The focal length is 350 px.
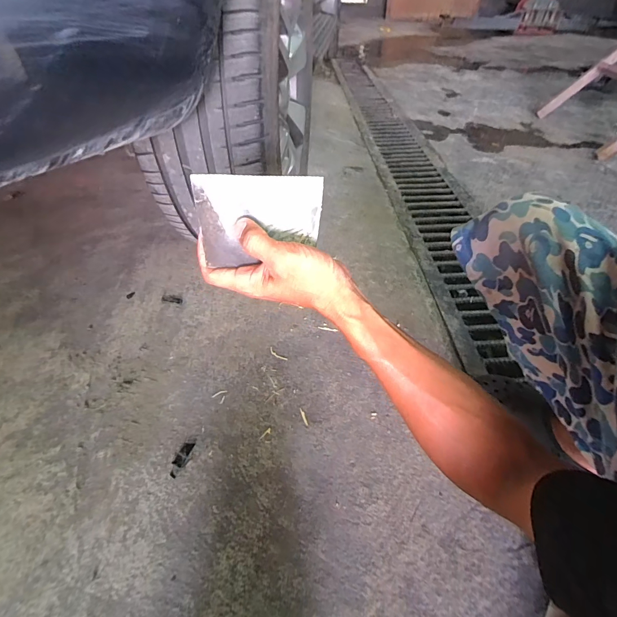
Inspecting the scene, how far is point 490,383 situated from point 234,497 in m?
0.51

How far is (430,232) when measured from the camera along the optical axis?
1137 millimetres

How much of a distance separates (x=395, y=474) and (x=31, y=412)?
0.66 meters

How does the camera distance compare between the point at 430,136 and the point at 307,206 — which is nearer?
the point at 307,206

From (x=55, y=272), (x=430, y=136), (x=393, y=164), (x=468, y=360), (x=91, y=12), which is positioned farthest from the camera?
(x=430, y=136)

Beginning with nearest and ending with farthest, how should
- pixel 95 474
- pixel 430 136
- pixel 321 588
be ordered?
pixel 321 588
pixel 95 474
pixel 430 136

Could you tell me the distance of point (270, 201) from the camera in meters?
0.33

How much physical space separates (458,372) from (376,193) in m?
1.09

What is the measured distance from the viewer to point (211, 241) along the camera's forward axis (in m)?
0.33

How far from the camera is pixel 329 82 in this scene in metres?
2.40

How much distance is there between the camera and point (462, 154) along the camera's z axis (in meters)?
1.56

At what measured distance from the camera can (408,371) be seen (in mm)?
318

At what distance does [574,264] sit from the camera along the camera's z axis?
0.42 metres

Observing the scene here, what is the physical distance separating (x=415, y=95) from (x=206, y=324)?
2163 millimetres

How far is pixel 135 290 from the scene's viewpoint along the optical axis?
0.87 m

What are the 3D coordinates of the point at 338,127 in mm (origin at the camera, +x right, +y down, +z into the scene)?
(150, -918, 1766)

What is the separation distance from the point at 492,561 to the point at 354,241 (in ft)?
2.56

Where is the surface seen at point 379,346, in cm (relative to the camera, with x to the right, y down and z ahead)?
(6.6, 3.4, 32.0)

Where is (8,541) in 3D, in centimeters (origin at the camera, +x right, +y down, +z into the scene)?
(-43.5, 33.7, 50.6)

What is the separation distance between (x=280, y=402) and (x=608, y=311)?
0.50 meters

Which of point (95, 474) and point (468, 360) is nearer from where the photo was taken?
point (95, 474)

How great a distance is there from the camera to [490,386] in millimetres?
677

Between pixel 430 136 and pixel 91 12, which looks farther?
pixel 430 136
